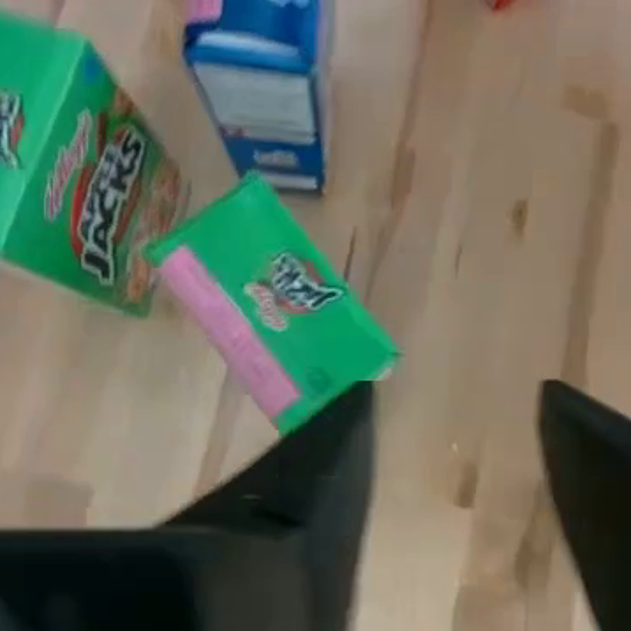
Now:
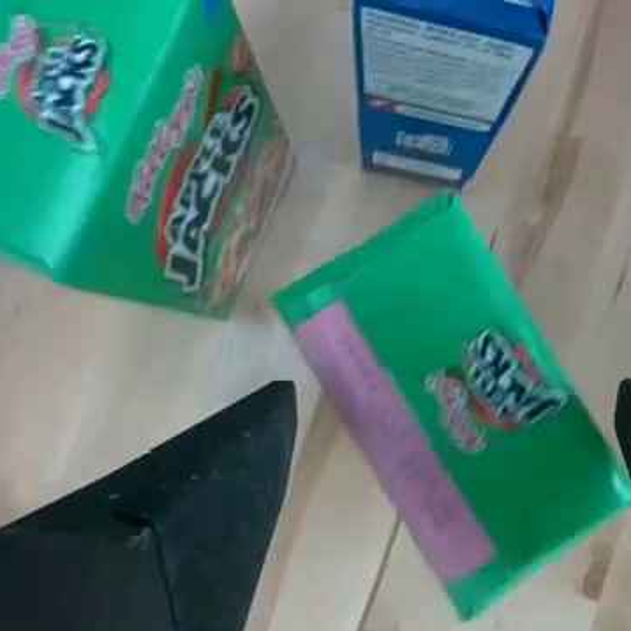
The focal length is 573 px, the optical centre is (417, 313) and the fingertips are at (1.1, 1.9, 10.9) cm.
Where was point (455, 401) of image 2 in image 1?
[266, 299]
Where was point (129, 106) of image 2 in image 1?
[40, 136]
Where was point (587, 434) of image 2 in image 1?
[358, 314]
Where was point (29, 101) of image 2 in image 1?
out of view
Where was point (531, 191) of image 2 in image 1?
[380, 193]
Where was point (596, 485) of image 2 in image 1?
[366, 343]
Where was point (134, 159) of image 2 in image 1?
[46, 172]
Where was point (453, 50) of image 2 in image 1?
[260, 84]
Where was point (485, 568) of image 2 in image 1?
[294, 404]
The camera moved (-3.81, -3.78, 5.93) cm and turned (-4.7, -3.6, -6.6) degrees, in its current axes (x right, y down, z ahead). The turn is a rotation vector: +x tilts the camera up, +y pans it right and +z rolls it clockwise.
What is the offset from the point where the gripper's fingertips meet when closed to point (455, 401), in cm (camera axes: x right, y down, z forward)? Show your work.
Same point in image 1: (266, 299)
Lens distortion: small
Corrected for the turn = (266, 299) rotated by (4.7, 3.6, 6.6) degrees = (308, 237)
Parallax in y = 237 - 401 = -164 px
Pixels from centre = 237 - 313 = -76 px
Depth = (focal length * move down - pixels from centre * move ahead) / parallax = (573 * (-3.78) - (-76) * 5.93) / (-164) = (-2165.94 - (-450.68)) / (-164) = -1715.26 / (-164) = 10.5 cm
Right of the camera = (x - centre x) * depth / focal length = (455 - 417) * 10.5 / 573 = 0.7 cm
Down from the camera = (y - centre y) * depth / focal length = (401 - 313) * 10.5 / 573 = 1.6 cm
Offset = (right, down, depth) - fingertips = (0.7, 1.6, 10.5) - (1.1, 1.9, 10.9) = (-0.4, -0.3, -0.4) cm
Between the fingers? yes
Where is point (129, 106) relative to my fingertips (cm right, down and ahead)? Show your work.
Same point in image 1: (40, 136)
Lens distortion: small
Corrected for the turn = (40, 136) rotated by (4.7, 3.6, 6.6) degrees = (104, 50)
Parallax in y = 50 - 106 = -56 px
Pixels from centre = 50 - 313 = -263 px
Depth = (focal length * move down - pixels from centre * move ahead) / parallax = (573 * (-3.78) - (-263) * 5.93) / (-56) = (-2165.94 - (-1559.59)) / (-56) = -606.35 / (-56) = 10.8 cm
Right of the camera = (x - centre x) * depth / focal length = (129 - 417) * 10.8 / 573 = -5.4 cm
Down from the camera = (y - centre y) * depth / focal length = (106 - 313) * 10.8 / 573 = -3.9 cm
Offset = (right, down, depth) - fingertips = (-5.4, -3.9, 10.8) - (1.1, 1.9, 10.9) = (-6.5, -5.8, -0.1) cm
Between the fingers? no
